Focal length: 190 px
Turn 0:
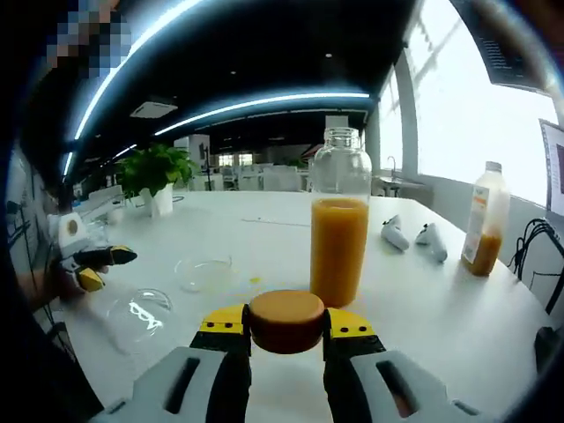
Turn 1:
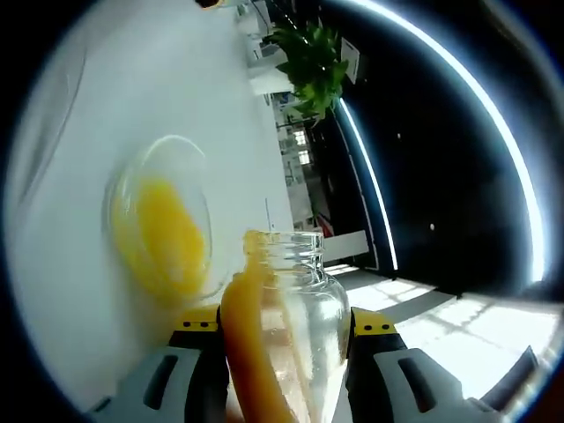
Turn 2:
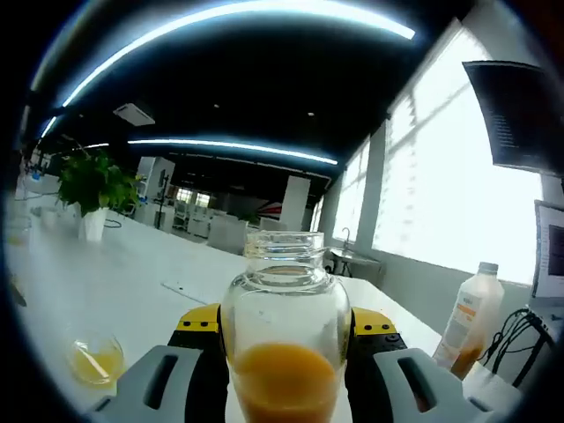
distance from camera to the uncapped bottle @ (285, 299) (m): 0.08
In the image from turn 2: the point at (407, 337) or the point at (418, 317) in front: point at (407, 337)
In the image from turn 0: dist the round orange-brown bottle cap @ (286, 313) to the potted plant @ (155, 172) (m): 0.73
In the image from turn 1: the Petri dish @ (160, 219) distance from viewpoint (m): 0.09
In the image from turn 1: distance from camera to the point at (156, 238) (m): 0.08
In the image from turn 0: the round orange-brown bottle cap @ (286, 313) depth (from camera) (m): 0.09
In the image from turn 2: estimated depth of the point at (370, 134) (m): 2.77
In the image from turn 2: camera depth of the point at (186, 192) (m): 4.77
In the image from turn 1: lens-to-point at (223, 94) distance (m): 0.22
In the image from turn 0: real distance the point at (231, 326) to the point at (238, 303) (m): 0.16
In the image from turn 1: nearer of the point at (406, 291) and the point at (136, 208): point at (136, 208)
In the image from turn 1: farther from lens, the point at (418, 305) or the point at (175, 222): point at (418, 305)
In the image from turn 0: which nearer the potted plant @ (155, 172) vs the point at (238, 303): point at (238, 303)
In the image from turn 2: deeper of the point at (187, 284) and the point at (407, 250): point at (407, 250)
